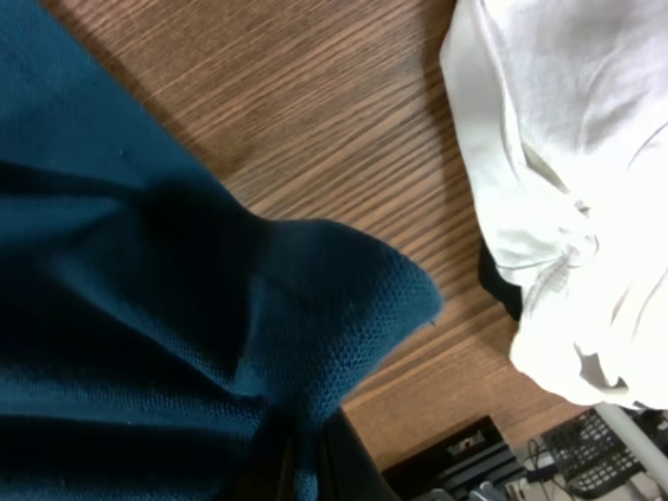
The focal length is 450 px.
How far does the camera sit from pixel (633, 180)? In centimeters, please. Just the number.
Answer:
17.2
What depth would a depth sensor at the camera report for pixel (500, 446)? In centimeters, please. Just the number.
Answer:
30.2
As seen in the photo, which lies farther from the camera: pixel (299, 66) or pixel (425, 135)?
Answer:
pixel (425, 135)
